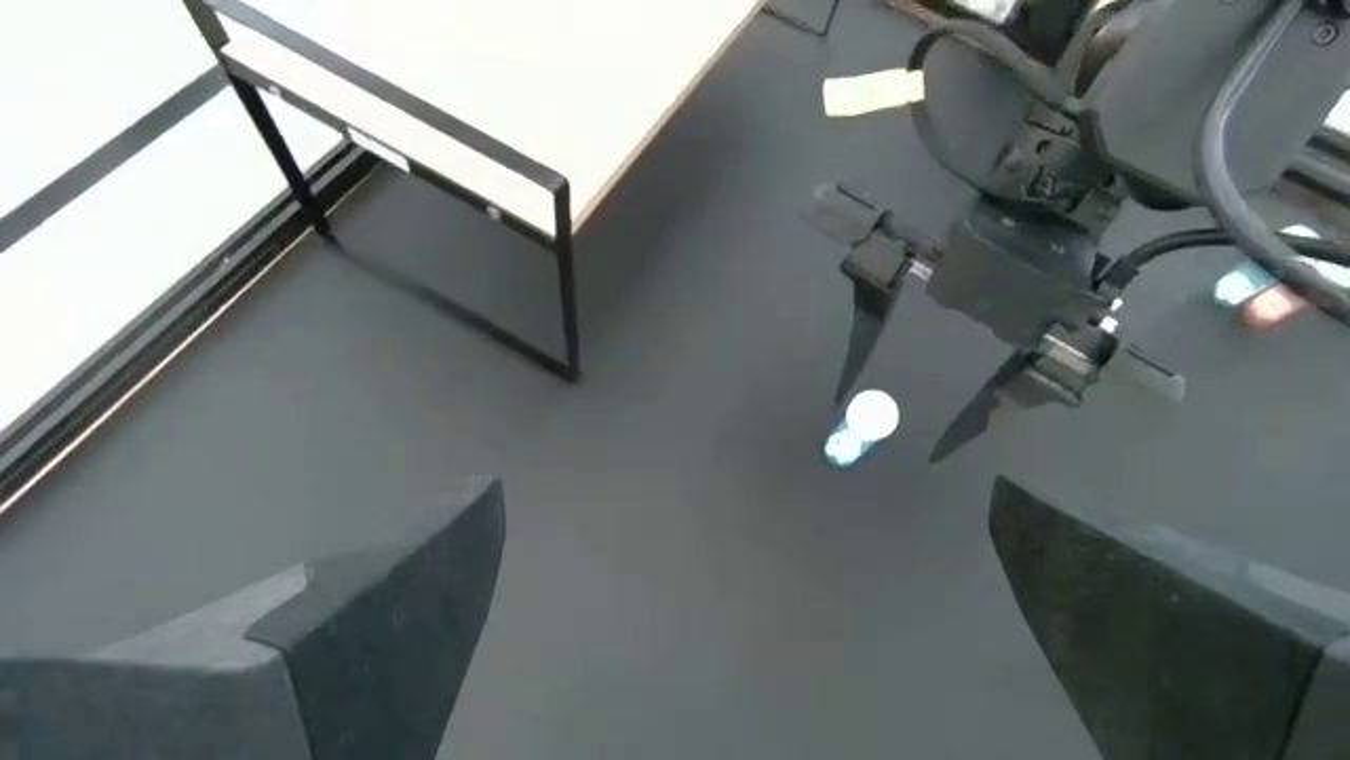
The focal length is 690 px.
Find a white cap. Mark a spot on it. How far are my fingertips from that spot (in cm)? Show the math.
Where the fingertips would meet: pixel (743, 506), depth: about 11.0 cm
White cap: pixel (874, 412), depth: about 37.7 cm
Forward = object depth - fingertip depth = 37.7 - 11.0 = 26.7 cm
Right of the fingertips: about 9.7 cm
Down from the fingertips: about -0.5 cm
Distance = sqrt(forward^2 + right^2 + down^2) = sqrt(26.7^2 + 9.7^2 + (-0.5)^2) = 28.4 cm
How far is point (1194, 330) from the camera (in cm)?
50.3
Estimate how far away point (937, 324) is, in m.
0.483
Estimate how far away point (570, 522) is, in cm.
40.0
